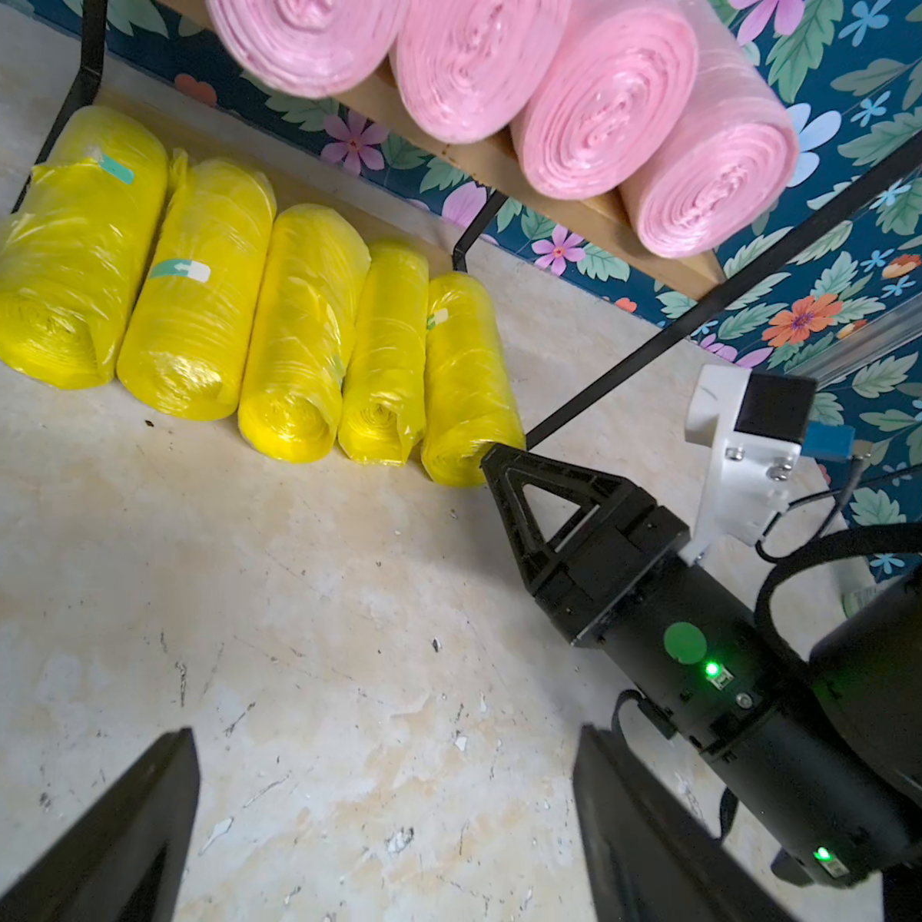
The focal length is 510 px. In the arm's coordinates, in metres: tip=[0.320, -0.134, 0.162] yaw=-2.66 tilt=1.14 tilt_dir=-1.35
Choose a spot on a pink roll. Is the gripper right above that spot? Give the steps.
Pink roll: at (721, 167)
Going straight down, the gripper lands at: (214, 801)
Offset right in the image ≈ 0.078 m
Offset up in the image ≈ 0.152 m
Image right, in the arm's axes = (cos(yaw), sin(yaw)) = (cos(-2.66), sin(-2.66)) = (-0.886, -0.463)
Image up, in the arm's axes = (-sin(yaw), cos(yaw)) = (0.463, -0.886)
Move = offset right × image right + offset up × image up = 0.078 × (-0.886, -0.463) + 0.152 × (0.463, -0.886) = (0.001, -0.171) m
Goal = tip + move = (0.320, -0.134) + (0.001, -0.171) = (0.321, -0.305) m
Distance to move = √(0.001² + (-0.171)²) = 0.171 m
Lined up (within 0.02 m)? 0.171 ≥ 0.02, so no
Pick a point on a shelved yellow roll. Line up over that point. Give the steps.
Shelved yellow roll: at (316, 270)
Going straight down, the gripper lands at: (214, 801)
Offset right in the image ≈ -0.007 m (measured in the arm's xy plane; from this camera angle, the point appears right of the landing spot)
Offset up in the image ≈ 0.222 m
Image right, in the arm's axes = (cos(yaw), sin(yaw)) = (cos(-2.66), sin(-2.66)) = (-0.886, -0.463)
Image up, in the arm's axes = (-sin(yaw), cos(yaw)) = (0.463, -0.886)
Move = offset right × image right + offset up × image up = -0.007 × (-0.886, -0.463) + 0.222 × (0.463, -0.886) = (0.109, -0.193) m
Goal = tip + move = (0.320, -0.134) + (0.109, -0.193) = (0.429, -0.327) m
Distance to move = √(0.109² + (-0.193)²) = 0.222 m
Lined up before the move (within 0.02 m)? 0.222 ≥ 0.02, so no
